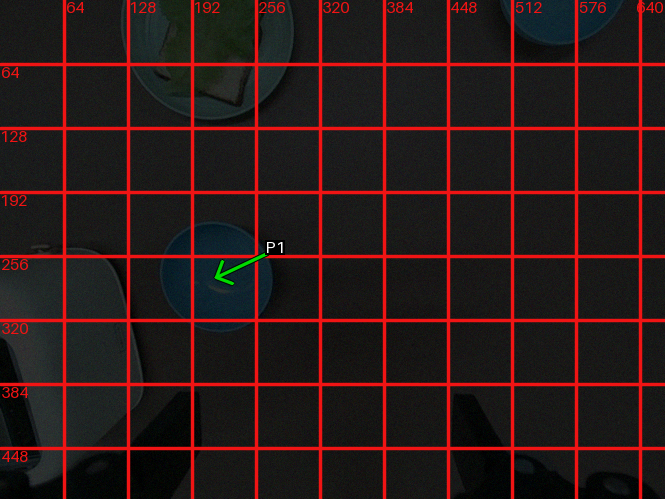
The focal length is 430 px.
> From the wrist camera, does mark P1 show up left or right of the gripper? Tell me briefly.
Easy: left.
